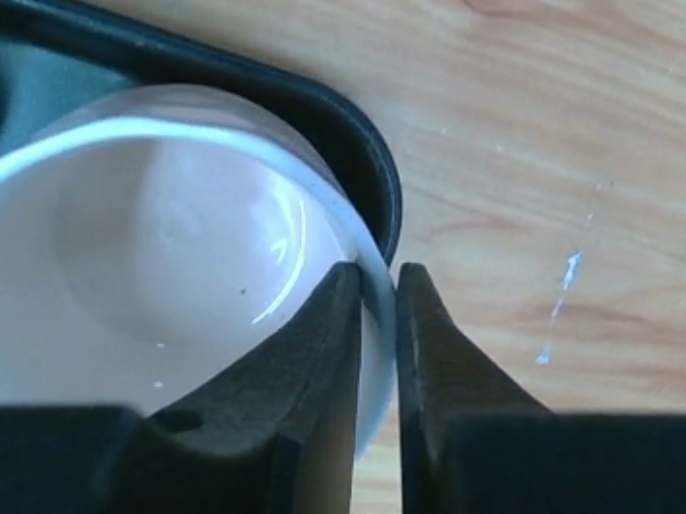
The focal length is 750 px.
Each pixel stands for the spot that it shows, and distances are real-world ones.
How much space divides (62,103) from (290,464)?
0.167 m

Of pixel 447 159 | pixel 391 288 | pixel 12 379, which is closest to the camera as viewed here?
pixel 391 288

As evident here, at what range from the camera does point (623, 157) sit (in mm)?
236

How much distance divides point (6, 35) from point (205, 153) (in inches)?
2.33

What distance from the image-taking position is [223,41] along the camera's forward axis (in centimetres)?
20.7

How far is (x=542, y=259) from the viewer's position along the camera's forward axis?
243mm

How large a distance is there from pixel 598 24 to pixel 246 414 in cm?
18.8

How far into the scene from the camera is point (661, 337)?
260 mm

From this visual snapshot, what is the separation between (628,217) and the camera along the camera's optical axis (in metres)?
0.243

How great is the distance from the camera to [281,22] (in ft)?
0.680

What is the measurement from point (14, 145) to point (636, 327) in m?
0.205

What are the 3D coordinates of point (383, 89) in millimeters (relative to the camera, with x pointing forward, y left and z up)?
(218, -12, 49)

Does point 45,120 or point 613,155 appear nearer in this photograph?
point 45,120

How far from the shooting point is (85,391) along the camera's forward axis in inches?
7.43

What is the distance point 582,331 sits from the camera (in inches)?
10.01

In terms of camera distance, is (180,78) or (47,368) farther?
(180,78)

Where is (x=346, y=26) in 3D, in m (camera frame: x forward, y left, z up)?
(0.210, -0.001, 0.066)

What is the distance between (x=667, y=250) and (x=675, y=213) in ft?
0.043

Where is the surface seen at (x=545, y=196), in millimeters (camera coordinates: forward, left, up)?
(236, -65, 20)

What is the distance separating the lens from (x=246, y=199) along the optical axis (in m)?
0.209

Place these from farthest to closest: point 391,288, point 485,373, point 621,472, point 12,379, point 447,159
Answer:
point 447,159 → point 12,379 → point 391,288 → point 485,373 → point 621,472

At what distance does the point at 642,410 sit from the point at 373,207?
0.430ft

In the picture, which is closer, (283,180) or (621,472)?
(621,472)
